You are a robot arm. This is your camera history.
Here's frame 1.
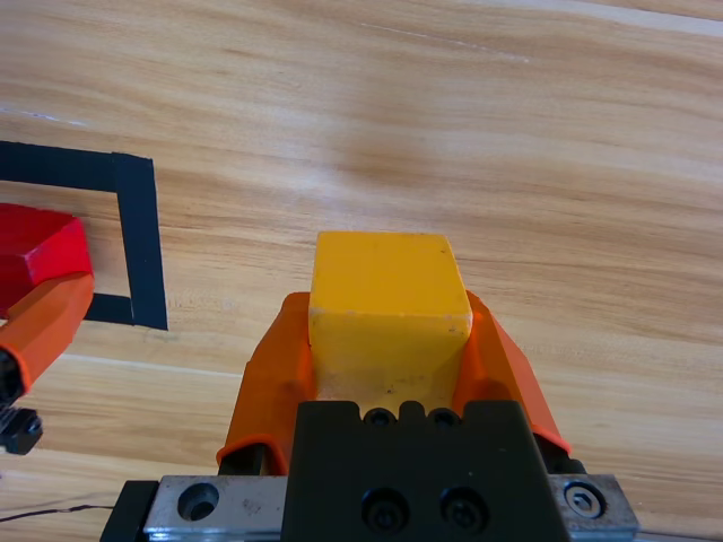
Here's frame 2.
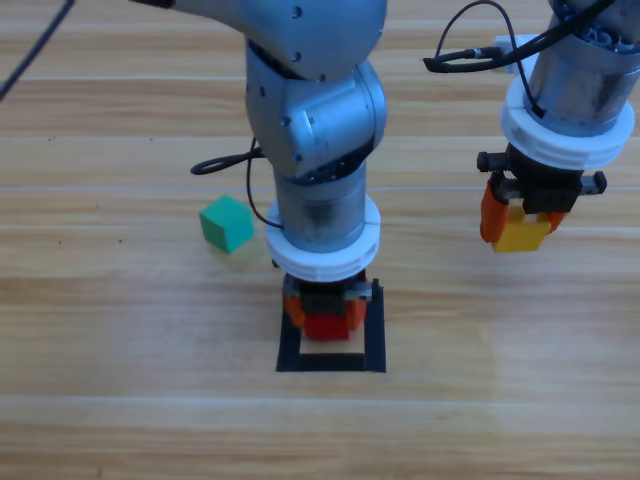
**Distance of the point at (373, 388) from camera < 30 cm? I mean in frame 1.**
yes

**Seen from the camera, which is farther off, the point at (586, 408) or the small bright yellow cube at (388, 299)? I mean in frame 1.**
the point at (586, 408)

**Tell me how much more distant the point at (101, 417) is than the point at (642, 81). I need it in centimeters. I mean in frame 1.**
10.5 cm

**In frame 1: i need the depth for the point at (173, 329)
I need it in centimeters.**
26.2 cm

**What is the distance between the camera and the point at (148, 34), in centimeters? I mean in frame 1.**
18.8 cm

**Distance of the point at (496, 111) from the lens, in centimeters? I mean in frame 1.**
20.0 cm

